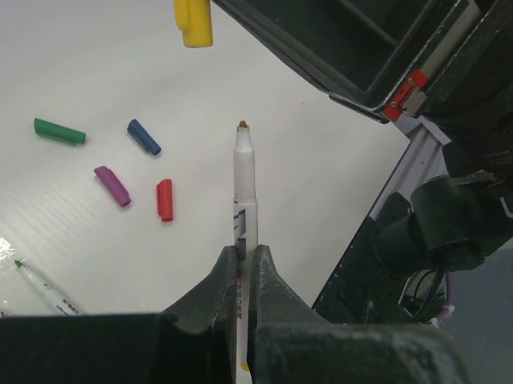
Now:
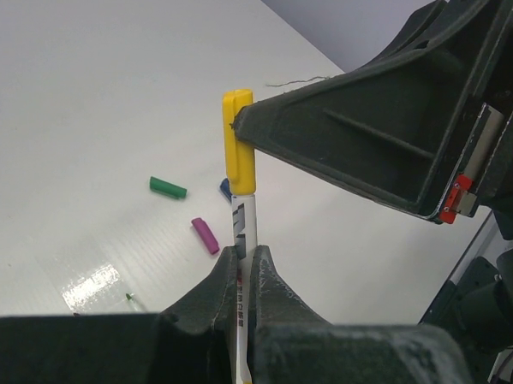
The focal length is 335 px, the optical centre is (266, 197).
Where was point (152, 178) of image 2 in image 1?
[37, 120]
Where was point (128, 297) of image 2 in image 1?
[19, 264]
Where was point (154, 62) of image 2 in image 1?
out of view
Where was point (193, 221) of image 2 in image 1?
[96, 171]
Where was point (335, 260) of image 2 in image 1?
[260, 204]
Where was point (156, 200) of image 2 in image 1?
[46, 148]
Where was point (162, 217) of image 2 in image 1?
[56, 168]
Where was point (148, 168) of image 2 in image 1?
[31, 109]
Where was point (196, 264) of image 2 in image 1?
[104, 219]
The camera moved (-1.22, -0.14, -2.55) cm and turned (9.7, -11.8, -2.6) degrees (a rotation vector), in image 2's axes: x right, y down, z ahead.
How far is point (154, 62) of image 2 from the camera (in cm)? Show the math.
In image 1: out of view, so can't triangulate
Estimated depth: about 48.3 cm
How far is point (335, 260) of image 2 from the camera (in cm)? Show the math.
In image 1: (260, 204)
Lens distortion: small
With the camera's turn undone = (260, 204) rotated by (-9.7, 11.8, 2.6) degrees = (329, 264)
Shift in x = 329 - 335 = -6 px, too small to triangulate
Estimated depth: about 38.7 cm
